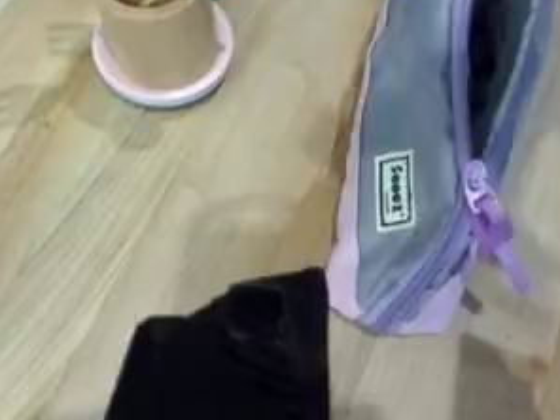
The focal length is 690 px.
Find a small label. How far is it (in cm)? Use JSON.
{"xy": [392, 165], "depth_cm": 32.9}
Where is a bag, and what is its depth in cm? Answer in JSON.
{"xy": [458, 48], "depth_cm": 31.0}
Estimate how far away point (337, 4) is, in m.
0.438
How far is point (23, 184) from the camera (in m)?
0.373
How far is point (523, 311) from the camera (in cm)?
37.6
